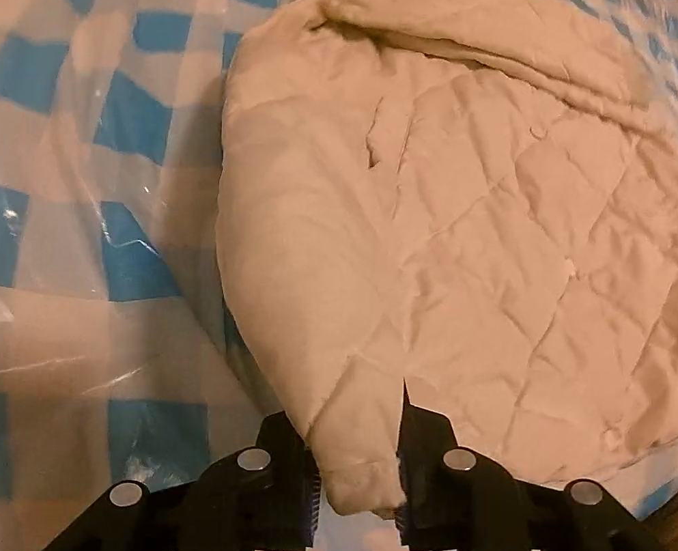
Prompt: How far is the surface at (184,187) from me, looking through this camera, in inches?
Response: 9.0 inches

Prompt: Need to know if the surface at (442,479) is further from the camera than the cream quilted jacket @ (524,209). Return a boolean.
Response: false

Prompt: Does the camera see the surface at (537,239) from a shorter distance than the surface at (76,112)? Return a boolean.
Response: false

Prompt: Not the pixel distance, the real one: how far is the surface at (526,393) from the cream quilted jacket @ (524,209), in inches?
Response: 5.4 inches

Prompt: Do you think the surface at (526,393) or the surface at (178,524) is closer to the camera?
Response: the surface at (178,524)

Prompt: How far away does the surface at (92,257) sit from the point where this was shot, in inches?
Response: 7.6 inches

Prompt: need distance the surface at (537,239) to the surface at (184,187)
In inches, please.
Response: 9.5 inches

